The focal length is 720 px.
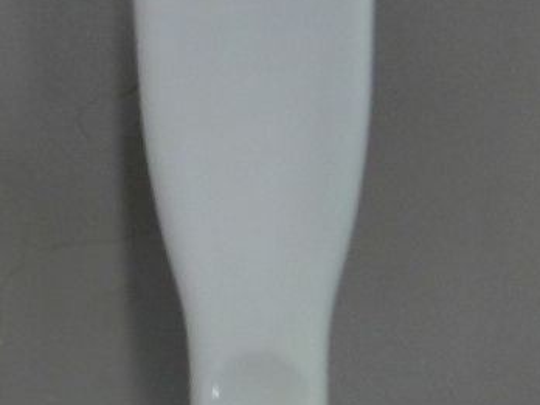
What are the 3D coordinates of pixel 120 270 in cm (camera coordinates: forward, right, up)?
(24.4, -5.2, -2.4)

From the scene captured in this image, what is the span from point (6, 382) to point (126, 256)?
0.063m

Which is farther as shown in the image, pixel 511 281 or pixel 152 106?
pixel 511 281

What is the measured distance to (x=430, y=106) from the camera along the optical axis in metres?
0.249

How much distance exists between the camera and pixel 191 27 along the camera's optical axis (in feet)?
0.504

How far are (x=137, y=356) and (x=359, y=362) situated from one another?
7.9 centimetres

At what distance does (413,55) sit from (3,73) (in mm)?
135

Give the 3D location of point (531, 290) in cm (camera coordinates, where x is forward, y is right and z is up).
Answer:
(25.9, 9.0, -3.1)

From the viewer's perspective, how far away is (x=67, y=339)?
245mm

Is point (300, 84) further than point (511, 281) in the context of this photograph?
No

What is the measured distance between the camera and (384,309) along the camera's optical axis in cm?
25.5

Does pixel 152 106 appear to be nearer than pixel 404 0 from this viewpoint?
Yes

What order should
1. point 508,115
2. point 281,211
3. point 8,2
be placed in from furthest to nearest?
point 508,115 > point 8,2 > point 281,211

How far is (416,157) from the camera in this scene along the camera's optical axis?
9.86 inches

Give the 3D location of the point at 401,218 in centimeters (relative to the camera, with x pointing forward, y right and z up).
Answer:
(25.2, 4.4, -0.6)

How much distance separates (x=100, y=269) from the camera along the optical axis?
0.243 meters

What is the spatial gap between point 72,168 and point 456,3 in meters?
0.137

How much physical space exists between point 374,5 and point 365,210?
0.219ft

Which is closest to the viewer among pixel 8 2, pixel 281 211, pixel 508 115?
pixel 281 211

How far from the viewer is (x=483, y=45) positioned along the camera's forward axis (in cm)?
24.9

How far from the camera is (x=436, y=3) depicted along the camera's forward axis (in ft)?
0.807

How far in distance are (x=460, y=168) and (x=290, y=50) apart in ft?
0.382

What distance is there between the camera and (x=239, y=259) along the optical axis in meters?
0.153
